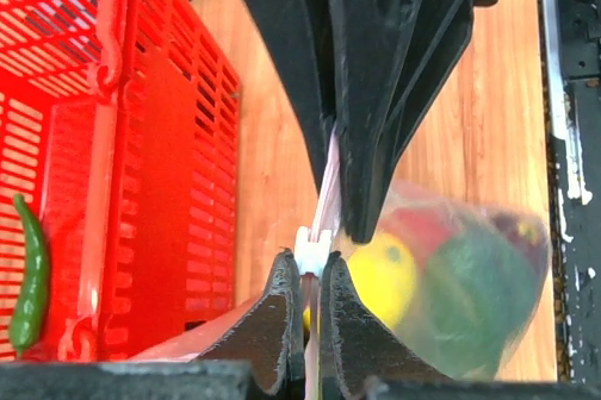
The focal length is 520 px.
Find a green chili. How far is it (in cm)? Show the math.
Location: (32, 300)
Opposite edges: (27, 348), (31, 211)
Span in pixels = √((31 - 27)² + (348 - 211)²) = 137 px
True span ≈ 14.4 cm
Distance from the camera = focal length × true span / span in pixels = 520 × 14.4 / 137 = 54.7 cm
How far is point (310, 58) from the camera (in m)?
0.126
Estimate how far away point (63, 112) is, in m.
0.608
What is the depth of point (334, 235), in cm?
14.6
